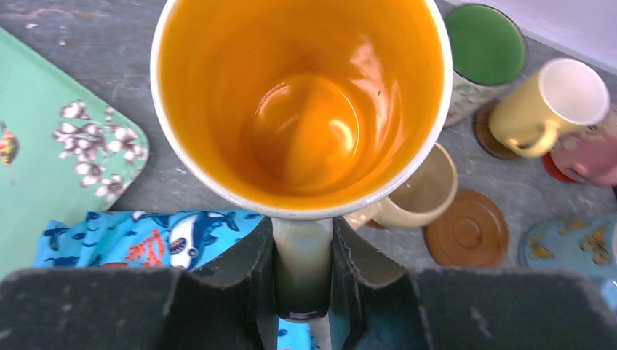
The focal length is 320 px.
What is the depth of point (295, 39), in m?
0.13
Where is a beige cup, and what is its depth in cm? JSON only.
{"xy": [418, 190], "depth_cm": 35.5}
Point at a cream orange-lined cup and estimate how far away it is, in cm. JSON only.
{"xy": [302, 103], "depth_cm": 15.3}
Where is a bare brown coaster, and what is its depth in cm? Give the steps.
Position in the image: (466, 230)
Endpoints: (423, 228), (507, 228)
Size in the image = 507 - 423 = 84 px
Physical size ≈ 11.1 cm
Distance from the camera = focal length · physical size / size in the image = 320 · 11.1 / 84 = 42.3 cm
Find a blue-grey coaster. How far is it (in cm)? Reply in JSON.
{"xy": [567, 244], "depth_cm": 33.8}
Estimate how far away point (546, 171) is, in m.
0.44
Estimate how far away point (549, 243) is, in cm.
36.1
